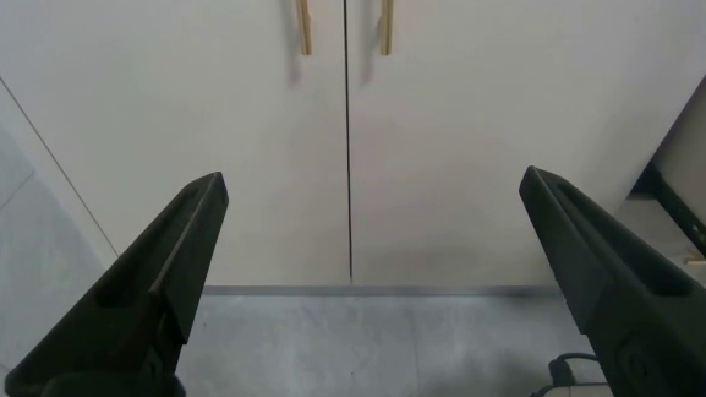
[request] Which is the more distant of the surface at (334,1) and the surface at (676,98)?
[reply] the surface at (676,98)
[request] I want the depth gap: how far behind the double cabinet doors at pixel (348,121) is the surface at (71,223)?
[reply] roughly 12.2 centimetres
[request] What depth does the camera see the surface at (443,227) at?
[reply] roughly 58.7 centimetres
[request] What distance is the surface at (7,294) from the camera at?
[reply] roughly 49.1 centimetres
